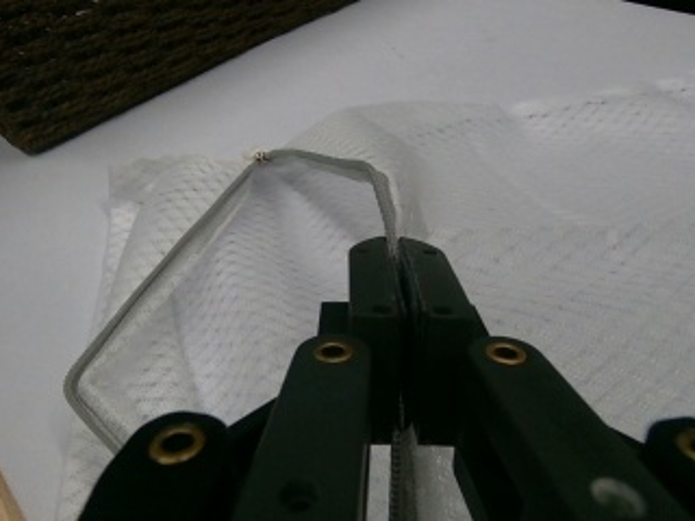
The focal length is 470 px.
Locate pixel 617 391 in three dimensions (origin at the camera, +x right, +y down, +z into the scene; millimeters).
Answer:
(92, 45, 159)

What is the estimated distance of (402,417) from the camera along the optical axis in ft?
0.281

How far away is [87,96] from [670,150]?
0.329 meters

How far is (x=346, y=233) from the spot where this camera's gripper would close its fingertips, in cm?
10.6

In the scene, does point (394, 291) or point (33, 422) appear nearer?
point (394, 291)

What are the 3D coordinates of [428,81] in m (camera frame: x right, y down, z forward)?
(0.054, -0.118, 0.310)

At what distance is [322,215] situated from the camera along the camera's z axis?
0.223 m

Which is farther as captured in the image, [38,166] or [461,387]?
[38,166]

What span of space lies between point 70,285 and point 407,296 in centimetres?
18.0

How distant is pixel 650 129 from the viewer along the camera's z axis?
254 millimetres

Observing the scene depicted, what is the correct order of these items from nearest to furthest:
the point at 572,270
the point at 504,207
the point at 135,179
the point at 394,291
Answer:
the point at 394,291 < the point at 572,270 < the point at 504,207 < the point at 135,179

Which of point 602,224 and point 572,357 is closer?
point 572,357

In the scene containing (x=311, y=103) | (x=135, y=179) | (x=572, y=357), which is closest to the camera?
(x=572, y=357)

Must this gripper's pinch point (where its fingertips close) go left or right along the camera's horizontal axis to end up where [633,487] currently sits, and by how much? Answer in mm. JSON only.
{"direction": "right", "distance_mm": 19}

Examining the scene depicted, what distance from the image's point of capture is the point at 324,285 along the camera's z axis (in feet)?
0.646

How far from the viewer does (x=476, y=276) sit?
0.641 ft

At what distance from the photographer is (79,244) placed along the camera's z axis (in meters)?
0.229

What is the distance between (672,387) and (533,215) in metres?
0.089

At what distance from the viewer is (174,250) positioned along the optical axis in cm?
20.3

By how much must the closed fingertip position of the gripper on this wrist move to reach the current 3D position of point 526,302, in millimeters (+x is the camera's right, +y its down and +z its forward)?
(61, 8, 73)

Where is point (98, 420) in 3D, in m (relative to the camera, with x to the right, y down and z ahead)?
(-0.086, 0.055, 0.162)

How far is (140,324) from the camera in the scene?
0.187 m

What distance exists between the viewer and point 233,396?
164mm

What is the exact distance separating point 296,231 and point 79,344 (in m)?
0.101

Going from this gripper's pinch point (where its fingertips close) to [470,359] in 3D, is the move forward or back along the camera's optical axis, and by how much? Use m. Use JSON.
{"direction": "back", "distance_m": 0.040}

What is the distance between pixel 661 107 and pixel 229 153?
0.249 m

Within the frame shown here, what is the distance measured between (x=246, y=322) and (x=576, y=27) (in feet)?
1.093
